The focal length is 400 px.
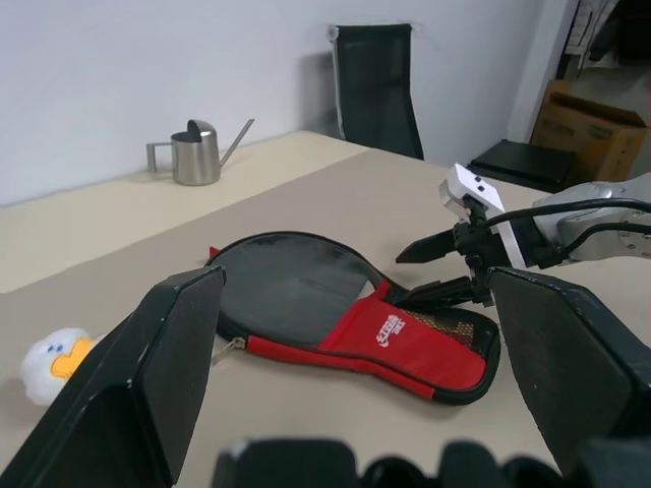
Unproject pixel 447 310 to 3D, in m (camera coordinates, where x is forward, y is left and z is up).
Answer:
(0.365, -0.111, -0.057)

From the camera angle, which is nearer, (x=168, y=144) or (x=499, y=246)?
(x=499, y=246)

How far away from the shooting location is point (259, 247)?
0.448 m

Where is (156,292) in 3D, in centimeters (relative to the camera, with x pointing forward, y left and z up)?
(7.5, 3.2, -0.8)

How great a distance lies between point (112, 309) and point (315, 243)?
0.216 m

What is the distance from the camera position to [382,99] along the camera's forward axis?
103.7cm

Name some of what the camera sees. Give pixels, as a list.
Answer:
- brown cardboard box [594,127]

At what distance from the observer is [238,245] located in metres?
0.449

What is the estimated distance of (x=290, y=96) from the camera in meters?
0.881

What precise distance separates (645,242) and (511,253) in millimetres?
89

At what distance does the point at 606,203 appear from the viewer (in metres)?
0.290

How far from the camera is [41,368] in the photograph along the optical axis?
0.833ft

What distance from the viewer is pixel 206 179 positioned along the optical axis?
0.638 meters

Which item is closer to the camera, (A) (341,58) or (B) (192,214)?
(B) (192,214)

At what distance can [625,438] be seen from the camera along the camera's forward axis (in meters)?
0.061

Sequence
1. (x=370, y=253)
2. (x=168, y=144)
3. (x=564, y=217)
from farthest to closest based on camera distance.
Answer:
(x=168, y=144)
(x=370, y=253)
(x=564, y=217)

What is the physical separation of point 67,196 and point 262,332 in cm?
43.1

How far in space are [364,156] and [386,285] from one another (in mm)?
474
